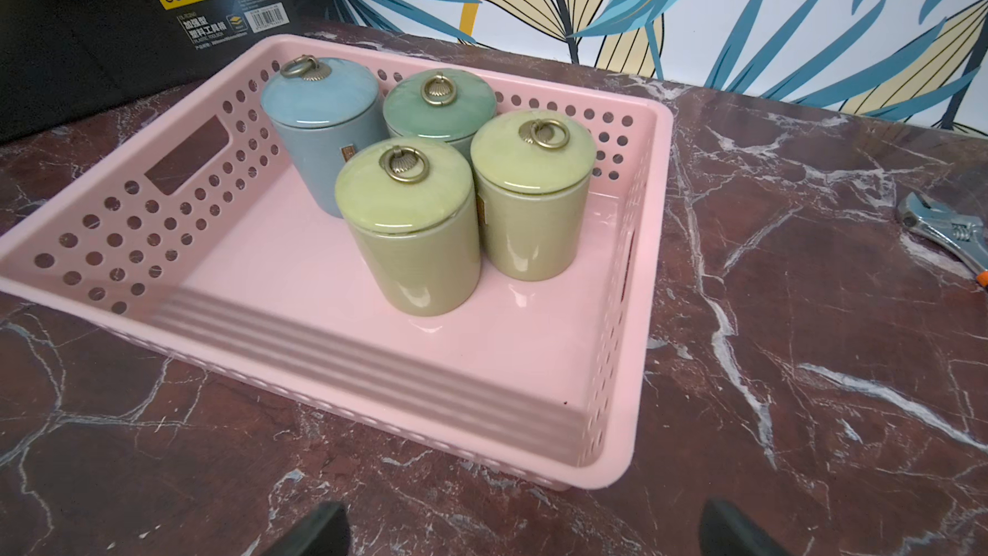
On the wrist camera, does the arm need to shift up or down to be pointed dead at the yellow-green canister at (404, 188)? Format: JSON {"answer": "up"}
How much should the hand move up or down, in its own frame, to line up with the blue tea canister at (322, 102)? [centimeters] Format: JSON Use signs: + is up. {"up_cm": 9}
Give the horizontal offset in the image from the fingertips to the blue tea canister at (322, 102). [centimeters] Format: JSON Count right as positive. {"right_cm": -14}
